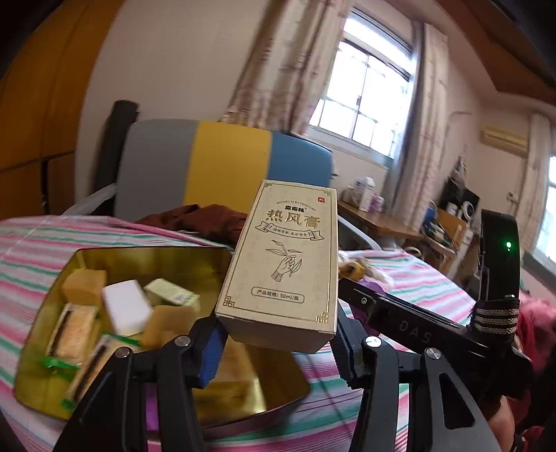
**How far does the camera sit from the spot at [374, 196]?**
1.393 metres

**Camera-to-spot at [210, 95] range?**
0.986 metres

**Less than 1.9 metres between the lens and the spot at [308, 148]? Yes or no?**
yes

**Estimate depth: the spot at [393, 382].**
0.050 metres

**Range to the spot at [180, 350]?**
0.068 metres

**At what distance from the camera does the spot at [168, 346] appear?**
0.069 metres

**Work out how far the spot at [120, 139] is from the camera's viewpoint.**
0.800 metres

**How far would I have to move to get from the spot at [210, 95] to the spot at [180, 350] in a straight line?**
1.338 metres

